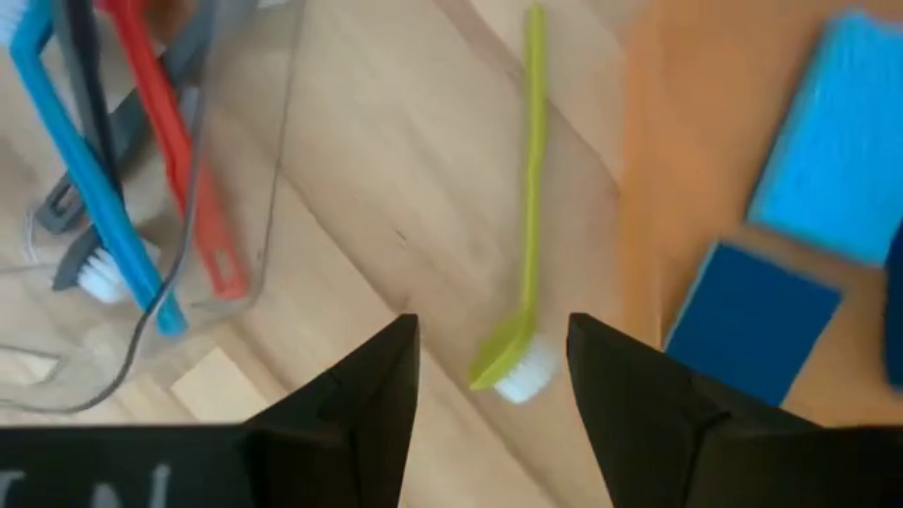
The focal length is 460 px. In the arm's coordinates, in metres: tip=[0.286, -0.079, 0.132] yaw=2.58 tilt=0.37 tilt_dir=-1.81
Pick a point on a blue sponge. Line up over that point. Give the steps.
Blue sponge: at (756, 315)
Spot straight below the gripper: (506, 292)
Offset right in the image ≈ 0.123 m
Offset up in the image ≈ -0.010 m
Image right, in the arm's axes = (cos(yaw), sin(yaw)) = (cos(2.58), sin(2.58)) = (-0.846, 0.533)
Image up, in the arm's axes = (-sin(yaw), cos(yaw)) = (-0.533, -0.846)
Move = offset right × image right + offset up × image up = 0.123 × (-0.846, 0.533) + (-0.010) × (-0.533, -0.846) = (-0.099, 0.074) m
Target = tip + move = (0.286, -0.079) + (-0.099, 0.074) = (0.187, -0.005) m
Distance to move = √((-0.099)² + 0.074²) = 0.124 m
Lined up before the move (within 0.02 m)? 0.124 ≥ 0.02, so no
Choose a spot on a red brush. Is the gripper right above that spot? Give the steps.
Red brush: at (215, 242)
Spot straight below the gripper: (506, 292)
Offset right in the image ≈ -0.156 m
Offset up in the image ≈ 0.028 m
Image right, in the arm's axes = (cos(yaw), sin(yaw)) = (cos(2.58), sin(2.58)) = (-0.846, 0.533)
Image up, in the arm's axes = (-sin(yaw), cos(yaw)) = (-0.533, -0.846)
Move = offset right × image right + offset up × image up = -0.156 × (-0.846, 0.533) + 0.028 × (-0.533, -0.846) = (0.117, -0.107) m
Target = tip + move = (0.286, -0.079) + (0.117, -0.107) = (0.403, -0.186) m
Distance to move = √(0.117² + (-0.107)²) = 0.159 m
Lined up (within 0.02 m)? 0.159 ≥ 0.02, so no
